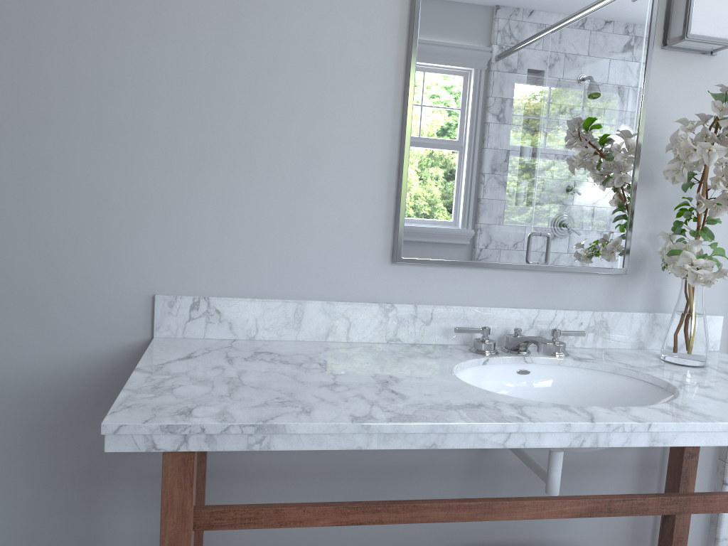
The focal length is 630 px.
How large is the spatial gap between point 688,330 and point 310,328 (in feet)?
3.32

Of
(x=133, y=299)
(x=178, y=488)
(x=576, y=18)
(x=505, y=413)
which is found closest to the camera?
(x=178, y=488)

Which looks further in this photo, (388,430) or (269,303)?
(269,303)

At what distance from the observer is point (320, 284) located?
169 cm

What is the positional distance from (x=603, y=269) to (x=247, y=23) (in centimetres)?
118

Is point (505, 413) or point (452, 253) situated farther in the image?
point (452, 253)

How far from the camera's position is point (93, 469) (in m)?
1.63

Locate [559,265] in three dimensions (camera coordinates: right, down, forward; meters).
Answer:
(0.55, -0.02, 1.78)

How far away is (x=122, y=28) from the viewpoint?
1521 millimetres

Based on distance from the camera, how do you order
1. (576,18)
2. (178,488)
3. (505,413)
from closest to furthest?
(178,488) → (505,413) → (576,18)

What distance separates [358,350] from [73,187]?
0.81 meters

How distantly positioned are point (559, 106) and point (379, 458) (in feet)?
3.60

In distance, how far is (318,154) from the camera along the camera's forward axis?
1646 millimetres

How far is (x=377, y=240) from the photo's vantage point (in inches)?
67.1

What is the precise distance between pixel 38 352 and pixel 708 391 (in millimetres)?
1612

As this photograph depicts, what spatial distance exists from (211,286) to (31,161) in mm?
519

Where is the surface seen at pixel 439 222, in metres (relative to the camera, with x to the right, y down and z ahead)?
(0.20, -0.14, 1.70)

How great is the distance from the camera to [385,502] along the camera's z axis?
1169 mm

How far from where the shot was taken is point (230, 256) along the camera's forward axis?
1634 millimetres

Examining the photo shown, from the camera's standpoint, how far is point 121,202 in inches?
61.7

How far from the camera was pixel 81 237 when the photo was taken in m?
1.56

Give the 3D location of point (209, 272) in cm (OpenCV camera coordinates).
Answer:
(-40, 0, 163)

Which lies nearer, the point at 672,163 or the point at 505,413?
the point at 505,413
